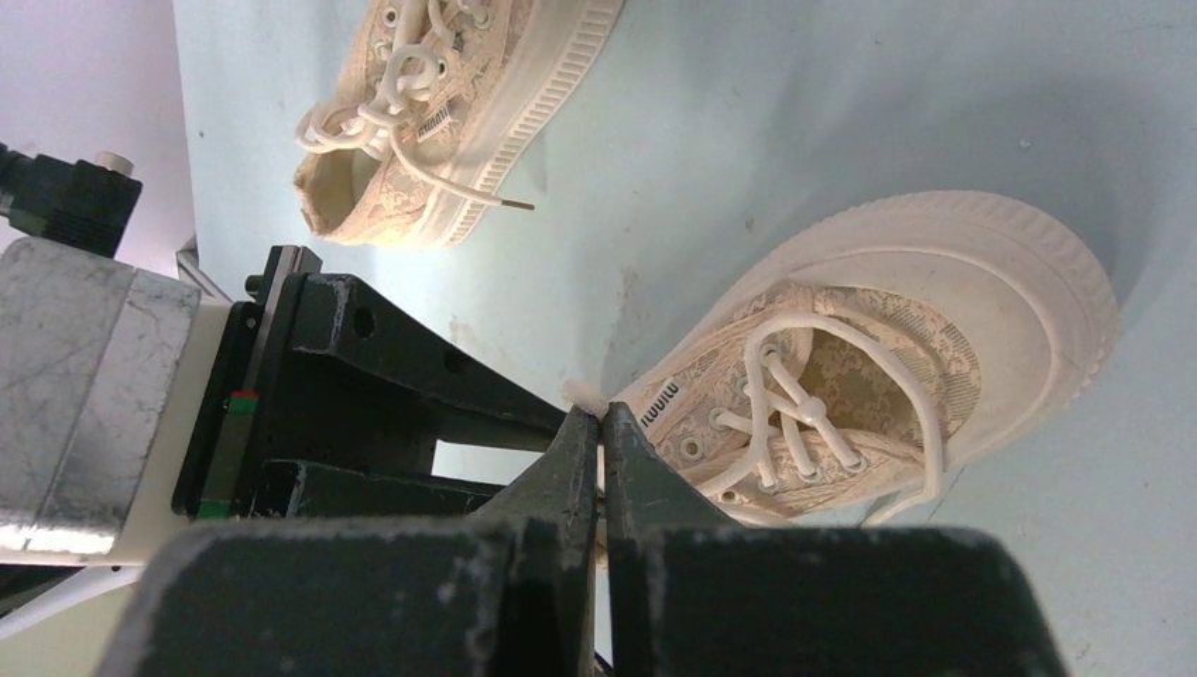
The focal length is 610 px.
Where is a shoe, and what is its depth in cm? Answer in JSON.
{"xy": [916, 330], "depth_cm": 18.8}
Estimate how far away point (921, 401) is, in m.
0.186
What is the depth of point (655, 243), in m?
0.292
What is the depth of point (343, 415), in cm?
16.4
